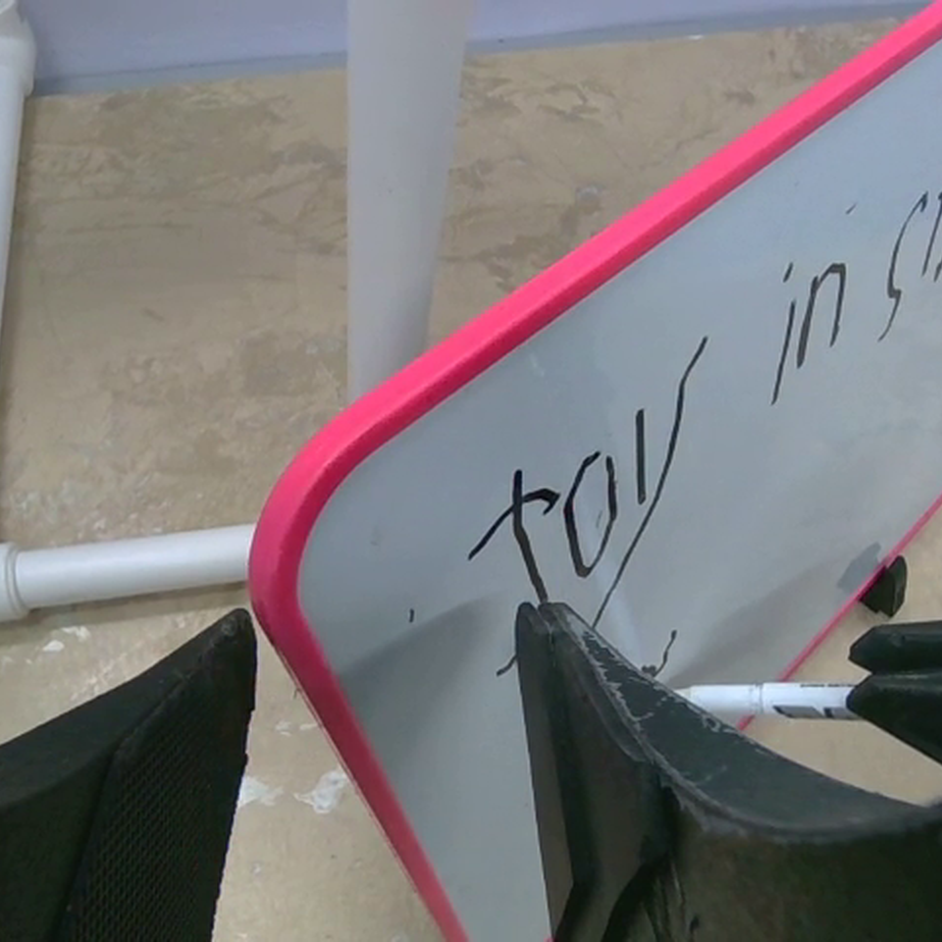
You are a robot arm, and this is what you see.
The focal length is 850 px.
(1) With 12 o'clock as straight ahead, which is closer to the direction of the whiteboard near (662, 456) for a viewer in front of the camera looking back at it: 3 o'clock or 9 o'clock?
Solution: 9 o'clock
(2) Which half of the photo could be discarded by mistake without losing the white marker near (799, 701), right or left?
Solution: left
